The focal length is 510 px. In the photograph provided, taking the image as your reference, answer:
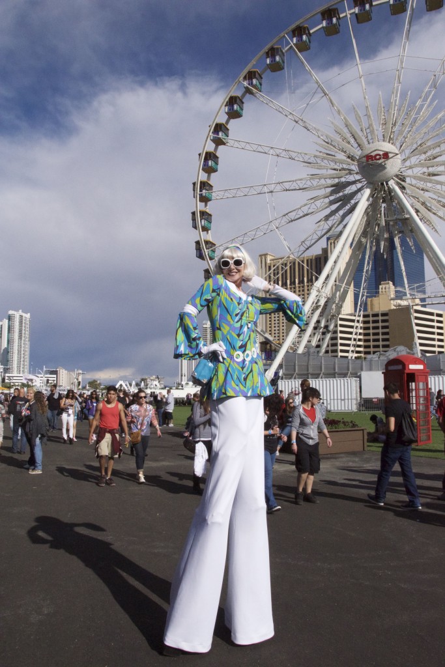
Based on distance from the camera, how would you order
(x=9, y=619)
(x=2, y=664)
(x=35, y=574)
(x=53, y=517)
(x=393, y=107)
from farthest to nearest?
(x=393, y=107) → (x=53, y=517) → (x=35, y=574) → (x=9, y=619) → (x=2, y=664)

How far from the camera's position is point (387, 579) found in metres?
4.43

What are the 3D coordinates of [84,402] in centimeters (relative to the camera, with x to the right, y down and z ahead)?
(-894, 445, 3288)

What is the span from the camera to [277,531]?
5961 mm

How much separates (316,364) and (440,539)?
1029 inches

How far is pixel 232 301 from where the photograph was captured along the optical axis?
11.8ft

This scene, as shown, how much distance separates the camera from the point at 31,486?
8992 mm

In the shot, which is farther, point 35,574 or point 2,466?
point 2,466

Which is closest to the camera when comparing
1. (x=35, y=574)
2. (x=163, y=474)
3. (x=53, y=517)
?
(x=35, y=574)

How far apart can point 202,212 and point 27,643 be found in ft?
72.9

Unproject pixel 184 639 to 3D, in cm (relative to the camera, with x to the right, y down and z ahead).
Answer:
(-23, 185, 307)

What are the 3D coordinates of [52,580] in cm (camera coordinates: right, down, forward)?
(-146, 212, 438)

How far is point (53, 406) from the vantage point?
1923 centimetres

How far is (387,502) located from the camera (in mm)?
7602

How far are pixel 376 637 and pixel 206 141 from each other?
2344 cm

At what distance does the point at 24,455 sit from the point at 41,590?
1071 cm

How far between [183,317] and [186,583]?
168 cm

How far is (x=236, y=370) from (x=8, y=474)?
876 cm

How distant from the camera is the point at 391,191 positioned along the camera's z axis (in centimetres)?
2423

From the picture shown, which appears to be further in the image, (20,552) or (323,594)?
(20,552)

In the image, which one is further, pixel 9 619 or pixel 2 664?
pixel 9 619

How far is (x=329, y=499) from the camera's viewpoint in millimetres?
7797

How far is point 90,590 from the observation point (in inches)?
163
